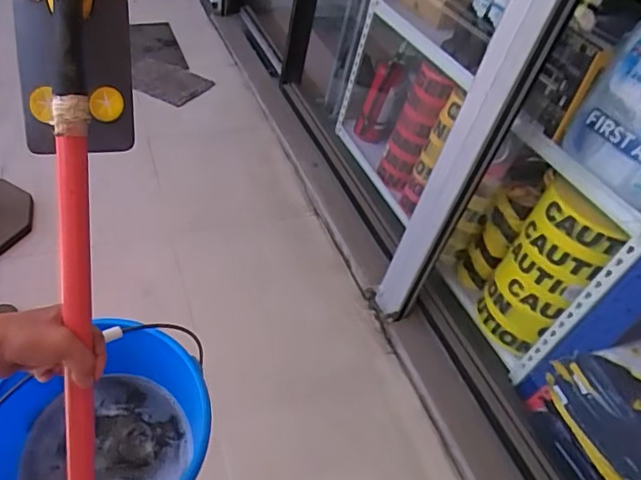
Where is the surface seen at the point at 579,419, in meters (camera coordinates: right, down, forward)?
(0.534, 0.382, 1.282)

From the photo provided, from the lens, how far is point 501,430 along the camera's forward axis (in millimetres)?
1444

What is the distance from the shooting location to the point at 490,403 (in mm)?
1493

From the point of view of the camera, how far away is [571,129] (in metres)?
1.256

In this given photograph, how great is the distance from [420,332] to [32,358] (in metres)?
1.366

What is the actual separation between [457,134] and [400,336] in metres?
0.633

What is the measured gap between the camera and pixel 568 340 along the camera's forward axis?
4.450 ft

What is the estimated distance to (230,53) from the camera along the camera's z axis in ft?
8.627

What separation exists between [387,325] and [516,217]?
1.550ft

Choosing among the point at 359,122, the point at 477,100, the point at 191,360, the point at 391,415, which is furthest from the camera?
the point at 359,122

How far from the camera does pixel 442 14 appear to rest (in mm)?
1652

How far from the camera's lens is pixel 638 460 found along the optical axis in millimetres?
1187

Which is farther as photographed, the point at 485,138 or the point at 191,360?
the point at 485,138

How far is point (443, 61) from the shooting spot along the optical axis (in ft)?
5.296

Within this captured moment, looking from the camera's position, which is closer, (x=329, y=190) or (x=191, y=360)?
(x=191, y=360)

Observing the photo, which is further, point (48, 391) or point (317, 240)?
point (317, 240)

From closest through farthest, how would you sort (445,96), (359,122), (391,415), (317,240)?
(391,415) → (445,96) → (317,240) → (359,122)

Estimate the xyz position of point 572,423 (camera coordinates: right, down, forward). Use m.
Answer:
(0.530, 0.399, 1.310)

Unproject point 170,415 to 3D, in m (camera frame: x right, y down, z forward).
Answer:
(-0.209, 0.240, 0.697)

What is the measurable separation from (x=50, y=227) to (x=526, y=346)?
1.501 meters

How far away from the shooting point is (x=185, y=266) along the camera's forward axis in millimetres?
1792

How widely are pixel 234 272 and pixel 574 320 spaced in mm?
984

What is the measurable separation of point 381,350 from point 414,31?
1003mm
